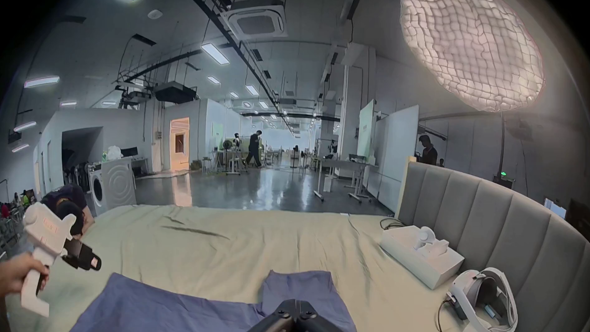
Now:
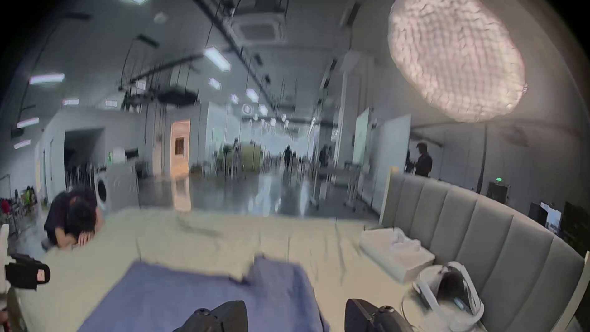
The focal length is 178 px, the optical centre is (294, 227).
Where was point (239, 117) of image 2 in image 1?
[239, 113]
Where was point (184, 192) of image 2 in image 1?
[185, 188]
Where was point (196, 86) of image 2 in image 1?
[194, 82]
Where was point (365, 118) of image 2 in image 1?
[370, 110]
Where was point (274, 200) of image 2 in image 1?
[276, 194]
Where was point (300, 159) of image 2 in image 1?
[302, 153]
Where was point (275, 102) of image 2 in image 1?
[275, 97]
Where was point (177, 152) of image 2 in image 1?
[177, 149]
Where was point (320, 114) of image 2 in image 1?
[322, 108]
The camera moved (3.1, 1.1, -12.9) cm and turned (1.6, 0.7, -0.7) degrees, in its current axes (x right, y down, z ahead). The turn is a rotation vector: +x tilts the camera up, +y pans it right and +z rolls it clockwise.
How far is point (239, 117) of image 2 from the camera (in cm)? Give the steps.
Same point in image 1: (239, 113)
Lens distortion: too large to triangulate
Depth ≈ 619.0 cm
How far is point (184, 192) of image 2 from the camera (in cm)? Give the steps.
Same point in image 1: (185, 188)
Lens distortion: too large to triangulate
Depth ≈ 372.9 cm
